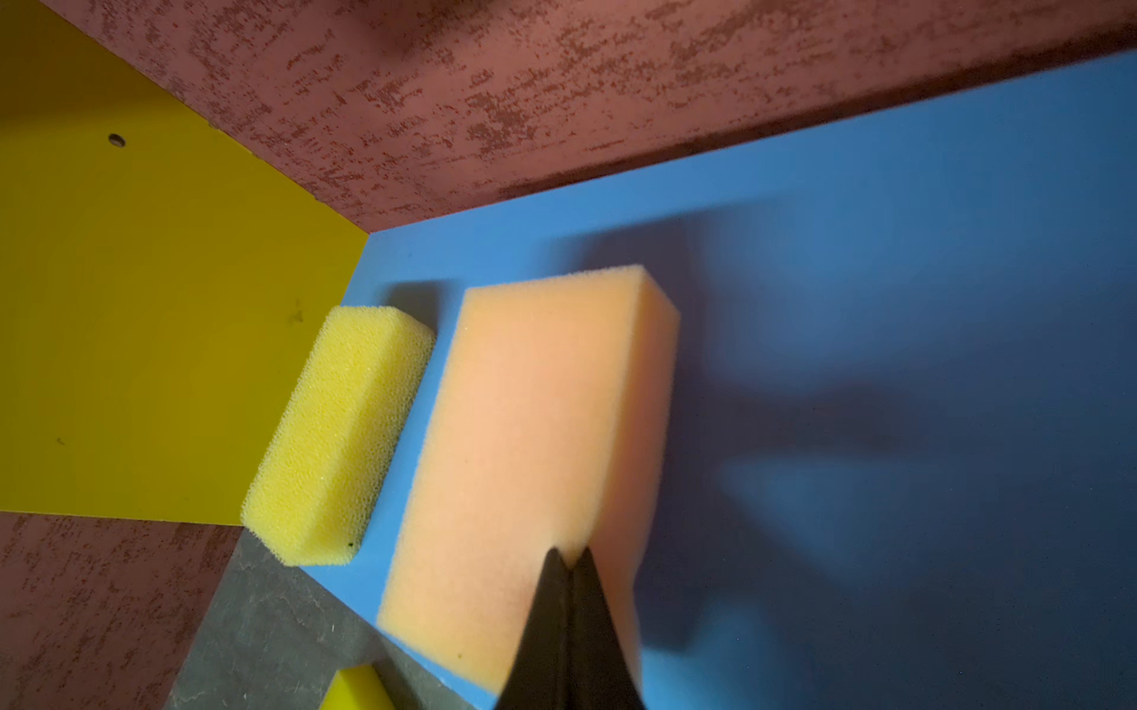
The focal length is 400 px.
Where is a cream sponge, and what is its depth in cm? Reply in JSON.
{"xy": [542, 449], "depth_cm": 10.2}
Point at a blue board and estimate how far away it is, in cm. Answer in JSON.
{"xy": [894, 262], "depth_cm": 11.1}
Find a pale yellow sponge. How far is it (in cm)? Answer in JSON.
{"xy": [310, 501], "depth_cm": 17.3}
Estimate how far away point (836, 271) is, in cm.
11.8
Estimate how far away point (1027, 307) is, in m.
0.092
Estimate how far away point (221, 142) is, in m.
0.232
